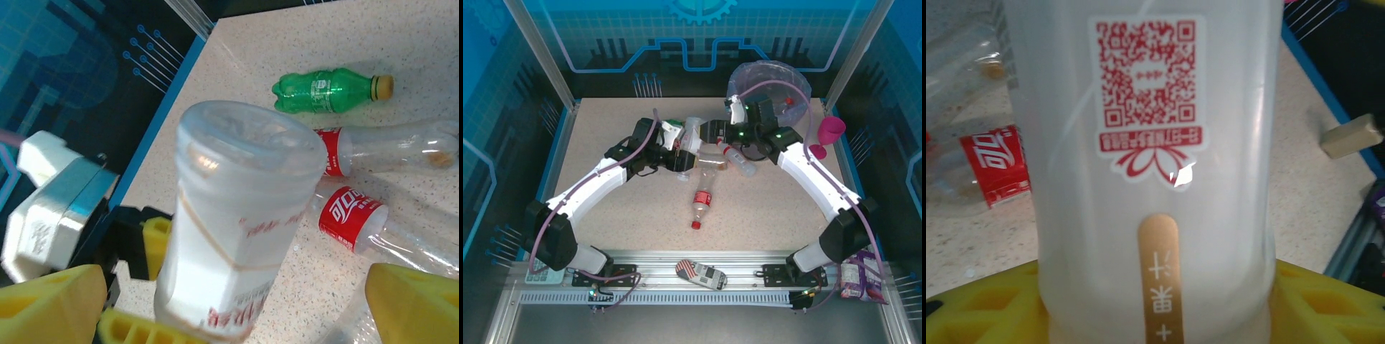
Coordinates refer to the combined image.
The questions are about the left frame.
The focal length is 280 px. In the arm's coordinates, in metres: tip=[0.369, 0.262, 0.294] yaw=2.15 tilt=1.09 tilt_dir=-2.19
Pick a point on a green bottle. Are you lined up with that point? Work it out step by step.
Green bottle: pixel (326, 92)
Spot straight below the gripper: (387, 313)
Gap right in the picture ≈ 0.003 m
Gap up in the picture ≈ 0.260 m
Picture right, in the arm's axes = (cos(yaw), sin(yaw)) = (cos(2.15), sin(2.15)) = (-0.547, 0.837)
Picture up, in the arm's axes = (-sin(yaw), cos(yaw)) = (-0.837, -0.547)
Move = gap right · picture right + gap up · picture up = 0.003 · (-0.547, 0.837) + 0.260 · (-0.837, -0.547) = (-0.219, -0.140) m
Target = tip + move = (0.369, 0.262) + (-0.219, -0.140) = (0.150, 0.122) m
Distance to move = √((-0.219)² + (-0.140)²) = 0.260 m
Lined up (within 0.02 m)? 0.260 ≥ 0.02, so no
